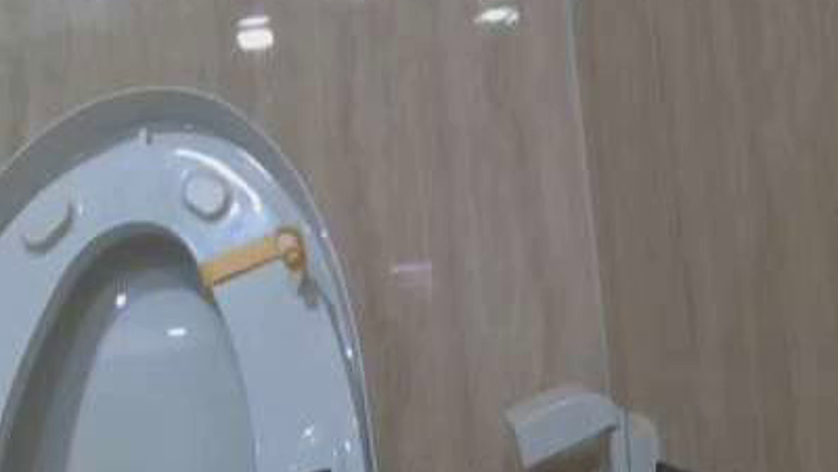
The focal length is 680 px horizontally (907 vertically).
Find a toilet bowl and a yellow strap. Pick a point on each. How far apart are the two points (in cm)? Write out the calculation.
Toilet bowl: at (122, 353), depth ≈ 57.4 cm
Yellow strap: at (285, 248), depth ≈ 55.1 cm
Offset in the image plane ≈ 16.0 cm
Depth offset = 57.4 - 55.1 = 2.3 cm
Total distance = √(offset in the image plane² + depth offset²) = √(16.0² + 2.3²) = 16.2 cm
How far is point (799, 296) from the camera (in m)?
0.476
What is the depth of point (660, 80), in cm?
68.0
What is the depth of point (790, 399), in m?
0.497
